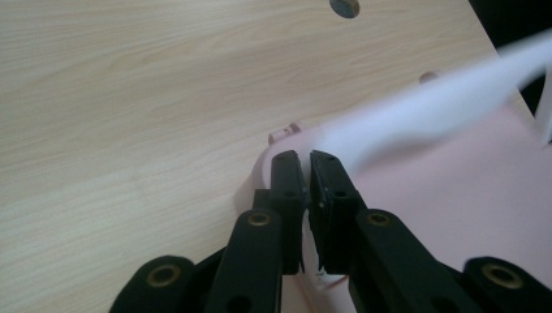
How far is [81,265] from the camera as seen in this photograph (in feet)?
0.810

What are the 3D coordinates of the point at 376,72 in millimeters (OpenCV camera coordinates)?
(139, -117, 390)

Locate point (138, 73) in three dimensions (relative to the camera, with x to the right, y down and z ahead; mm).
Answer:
(-148, -89, 302)

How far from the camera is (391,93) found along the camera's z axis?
389 mm

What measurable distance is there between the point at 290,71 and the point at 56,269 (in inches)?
12.28

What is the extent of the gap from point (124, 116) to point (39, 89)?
80 millimetres

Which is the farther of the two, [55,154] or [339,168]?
[55,154]

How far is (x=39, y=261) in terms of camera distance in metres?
0.240

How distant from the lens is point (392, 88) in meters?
0.392

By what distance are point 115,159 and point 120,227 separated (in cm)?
6.5

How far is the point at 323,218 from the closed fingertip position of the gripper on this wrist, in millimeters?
33

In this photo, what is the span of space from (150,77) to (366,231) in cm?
30.3

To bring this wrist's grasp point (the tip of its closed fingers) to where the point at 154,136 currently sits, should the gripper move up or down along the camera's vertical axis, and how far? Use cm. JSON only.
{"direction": "up", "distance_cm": 2.8}

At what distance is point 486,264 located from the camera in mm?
59

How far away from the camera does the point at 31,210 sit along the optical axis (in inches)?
9.72

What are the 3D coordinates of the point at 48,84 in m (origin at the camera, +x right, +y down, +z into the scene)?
(-0.223, -0.071, 0.275)

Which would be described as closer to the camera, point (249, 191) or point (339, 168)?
point (339, 168)

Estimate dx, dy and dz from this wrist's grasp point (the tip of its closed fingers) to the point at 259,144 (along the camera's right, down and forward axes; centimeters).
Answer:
(-2.8, -2.2, 20.6)

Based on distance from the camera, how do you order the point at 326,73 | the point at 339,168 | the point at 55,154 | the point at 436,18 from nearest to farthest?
the point at 339,168 < the point at 55,154 < the point at 326,73 < the point at 436,18

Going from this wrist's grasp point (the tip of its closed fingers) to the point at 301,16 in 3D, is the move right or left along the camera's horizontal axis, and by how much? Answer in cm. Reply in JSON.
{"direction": "right", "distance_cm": 2.4}

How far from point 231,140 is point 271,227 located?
250 millimetres

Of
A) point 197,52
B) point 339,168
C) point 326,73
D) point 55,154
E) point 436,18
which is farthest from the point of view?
point 436,18

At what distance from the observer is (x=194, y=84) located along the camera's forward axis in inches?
12.45

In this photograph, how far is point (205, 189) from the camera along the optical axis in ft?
0.957

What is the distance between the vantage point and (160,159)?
0.287 meters

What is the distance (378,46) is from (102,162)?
1.238 feet

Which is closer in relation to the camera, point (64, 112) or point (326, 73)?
point (64, 112)
